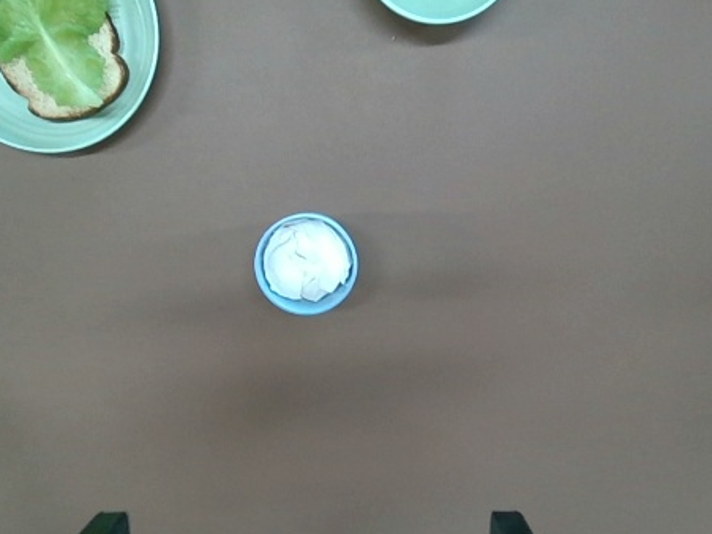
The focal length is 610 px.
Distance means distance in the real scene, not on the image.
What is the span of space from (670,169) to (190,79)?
0.443 metres

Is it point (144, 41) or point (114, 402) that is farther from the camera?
point (114, 402)

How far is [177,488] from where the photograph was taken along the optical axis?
61.1 cm

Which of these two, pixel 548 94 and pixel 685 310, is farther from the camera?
pixel 685 310

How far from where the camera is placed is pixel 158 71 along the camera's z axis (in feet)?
1.776

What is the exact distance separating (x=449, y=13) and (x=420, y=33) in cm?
3.7

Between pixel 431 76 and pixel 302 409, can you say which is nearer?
pixel 431 76

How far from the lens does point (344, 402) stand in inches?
23.58

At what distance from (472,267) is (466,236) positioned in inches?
1.21

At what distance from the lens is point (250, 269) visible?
57.4 centimetres

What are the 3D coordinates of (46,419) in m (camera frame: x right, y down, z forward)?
(-0.307, 0.151, 0.595)

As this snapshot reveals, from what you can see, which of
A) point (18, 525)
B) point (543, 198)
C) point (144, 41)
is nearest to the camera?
point (144, 41)

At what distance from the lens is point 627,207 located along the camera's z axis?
573 mm

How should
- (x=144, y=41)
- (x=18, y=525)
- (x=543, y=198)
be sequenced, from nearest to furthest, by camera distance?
(x=144, y=41) → (x=543, y=198) → (x=18, y=525)

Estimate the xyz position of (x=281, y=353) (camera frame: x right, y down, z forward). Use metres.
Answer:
(-0.072, 0.084, 0.589)

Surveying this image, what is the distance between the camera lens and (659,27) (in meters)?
0.546

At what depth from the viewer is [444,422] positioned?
0.605 metres

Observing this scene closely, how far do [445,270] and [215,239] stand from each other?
0.217 metres

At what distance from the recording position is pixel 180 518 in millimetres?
617

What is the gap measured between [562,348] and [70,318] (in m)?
0.476

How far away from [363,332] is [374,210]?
0.117 m

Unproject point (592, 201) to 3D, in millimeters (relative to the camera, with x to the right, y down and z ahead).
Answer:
(220, -60, 571)

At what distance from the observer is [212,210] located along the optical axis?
56.4cm
